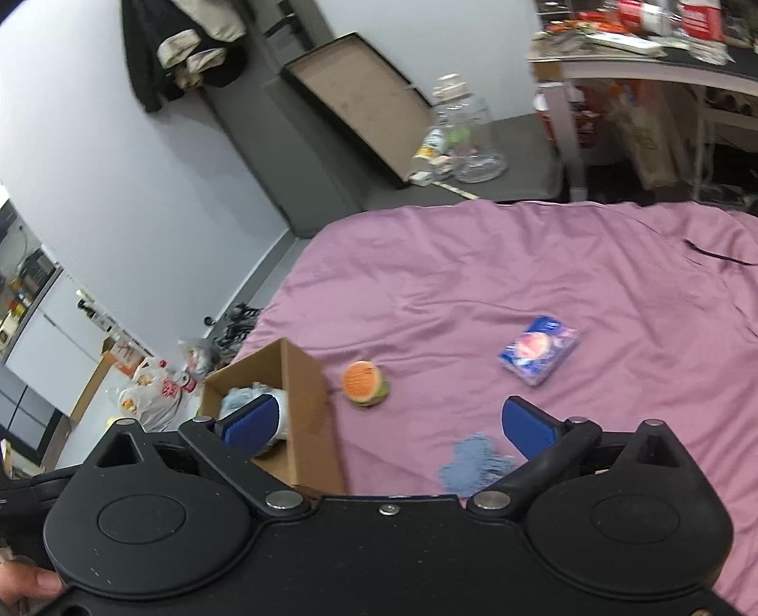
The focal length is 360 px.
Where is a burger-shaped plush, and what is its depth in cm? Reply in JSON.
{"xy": [365, 383], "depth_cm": 40.0}
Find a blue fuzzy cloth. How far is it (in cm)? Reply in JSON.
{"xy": [474, 462], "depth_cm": 28.3}
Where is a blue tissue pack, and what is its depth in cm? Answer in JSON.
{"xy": [538, 349], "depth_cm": 32.8}
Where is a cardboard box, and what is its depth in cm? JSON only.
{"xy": [308, 394], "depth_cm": 37.8}
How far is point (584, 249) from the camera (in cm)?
39.2
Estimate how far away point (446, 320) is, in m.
0.428
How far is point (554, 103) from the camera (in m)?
0.413
